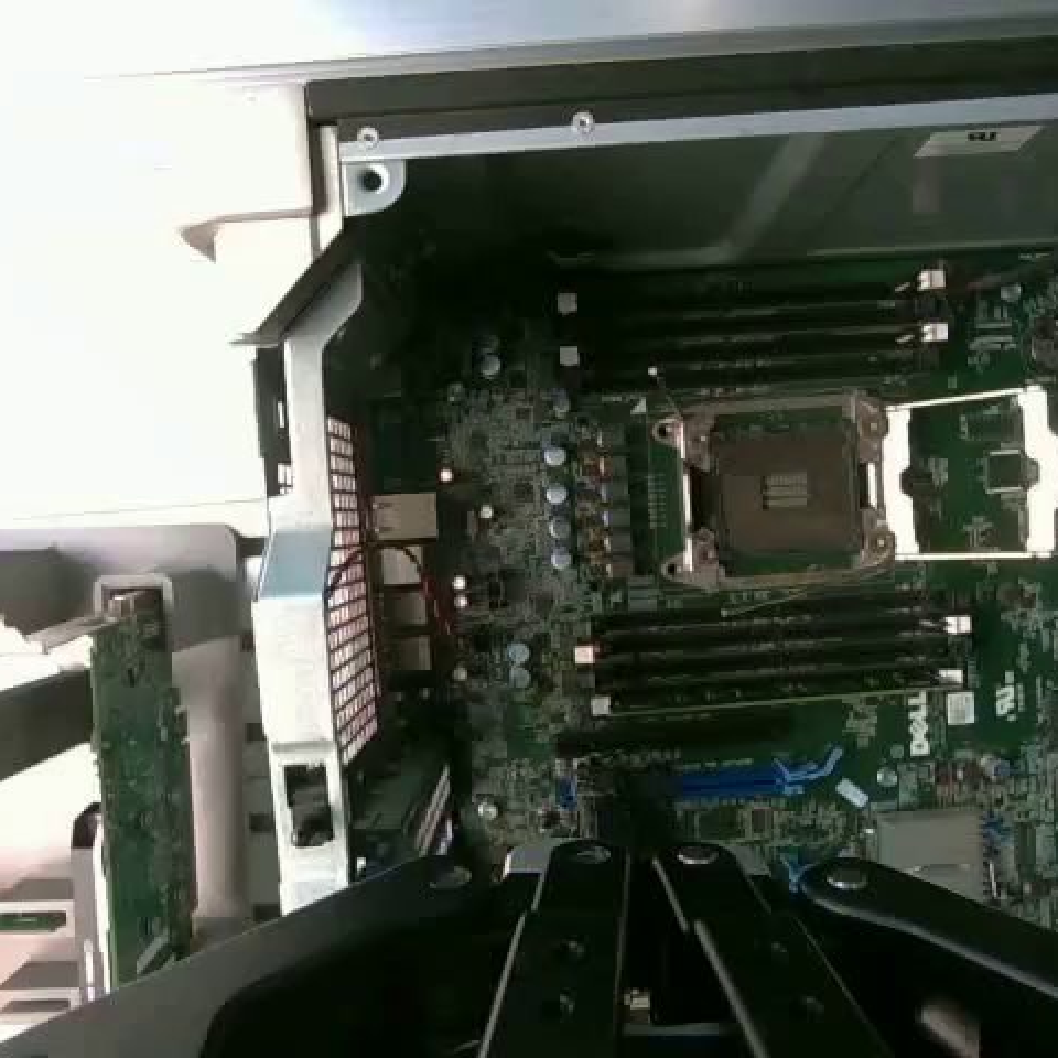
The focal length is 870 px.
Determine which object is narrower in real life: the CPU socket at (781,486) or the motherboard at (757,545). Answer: The CPU socket.
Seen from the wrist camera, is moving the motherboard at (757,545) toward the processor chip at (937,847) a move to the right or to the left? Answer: Right.
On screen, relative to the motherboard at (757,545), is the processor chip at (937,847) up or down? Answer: Down.
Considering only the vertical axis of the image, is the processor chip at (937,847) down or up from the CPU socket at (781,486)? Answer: Down.
